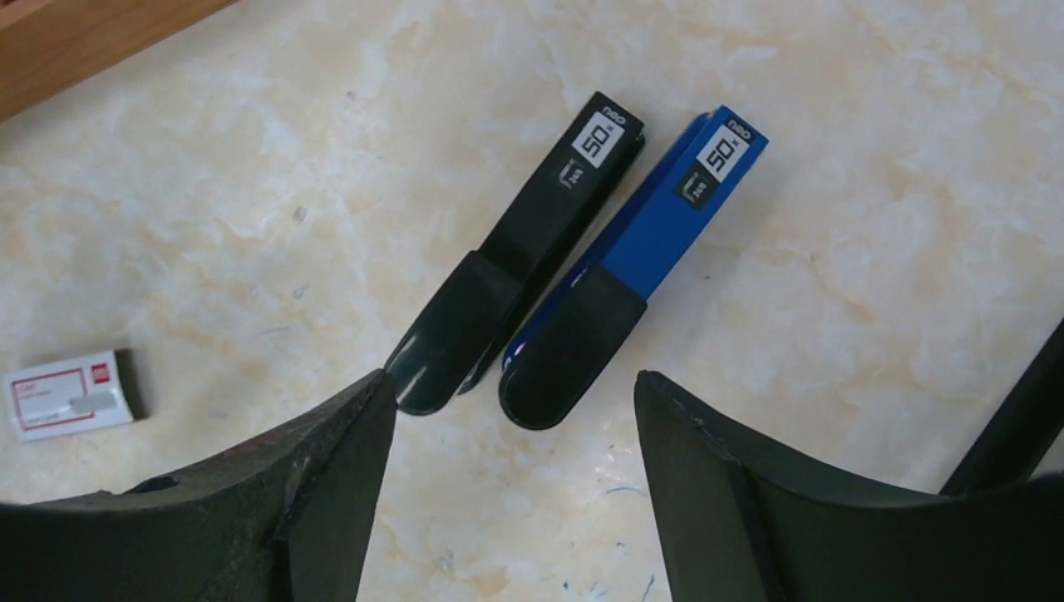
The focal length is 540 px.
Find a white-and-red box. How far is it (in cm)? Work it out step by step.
Pixel: (64, 394)
Endpoints: (60, 361), (74, 431)
Apparent span = √((74 − 60)² + (431 − 361)²) = 71 px
Physical span ≈ 3.7 cm
Depth = focal length × physical span / apparent span = 540 × 3.7 / 71 = 28.1 cm
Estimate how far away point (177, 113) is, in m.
0.268
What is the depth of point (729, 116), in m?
0.206
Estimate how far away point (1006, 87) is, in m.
0.223
